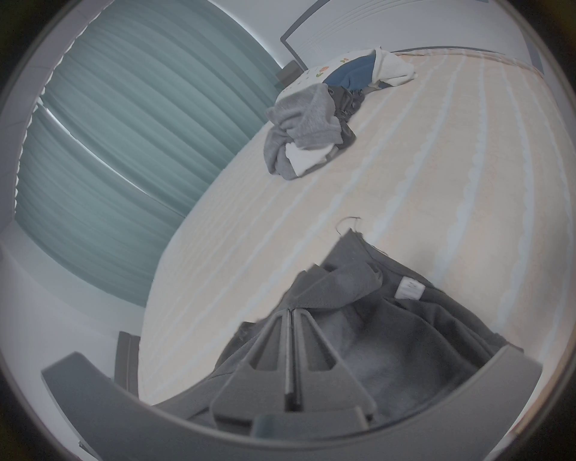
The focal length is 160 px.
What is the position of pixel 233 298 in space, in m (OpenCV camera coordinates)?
(-0.095, 0.119, 0.253)

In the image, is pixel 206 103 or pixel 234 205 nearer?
pixel 234 205

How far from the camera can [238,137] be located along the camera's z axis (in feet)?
4.118

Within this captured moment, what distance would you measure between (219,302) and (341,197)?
0.289 meters

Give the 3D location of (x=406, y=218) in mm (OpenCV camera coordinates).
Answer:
(129, -13, 145)

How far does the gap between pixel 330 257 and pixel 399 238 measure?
0.077m

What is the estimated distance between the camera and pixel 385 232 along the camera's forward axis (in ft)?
0.506

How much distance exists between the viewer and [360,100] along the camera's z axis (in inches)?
12.85

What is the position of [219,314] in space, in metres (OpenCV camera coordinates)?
(-0.127, 0.155, 0.255)

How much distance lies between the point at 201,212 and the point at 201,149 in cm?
79.0

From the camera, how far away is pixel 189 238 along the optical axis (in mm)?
680

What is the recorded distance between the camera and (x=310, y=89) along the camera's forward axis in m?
0.277

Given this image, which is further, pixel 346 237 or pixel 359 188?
pixel 359 188

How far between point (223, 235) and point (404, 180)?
415 mm

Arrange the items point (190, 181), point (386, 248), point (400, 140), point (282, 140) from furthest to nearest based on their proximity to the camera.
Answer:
point (190, 181) → point (282, 140) → point (400, 140) → point (386, 248)

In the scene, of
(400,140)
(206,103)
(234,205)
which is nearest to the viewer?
(400,140)

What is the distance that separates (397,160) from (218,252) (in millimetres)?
416

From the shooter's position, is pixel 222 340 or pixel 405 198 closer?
pixel 405 198

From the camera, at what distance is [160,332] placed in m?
0.402

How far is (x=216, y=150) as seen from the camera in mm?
1227

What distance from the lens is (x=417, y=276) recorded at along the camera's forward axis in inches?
4.41

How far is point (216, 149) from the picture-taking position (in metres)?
1.225

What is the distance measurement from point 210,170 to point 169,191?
0.427 metres
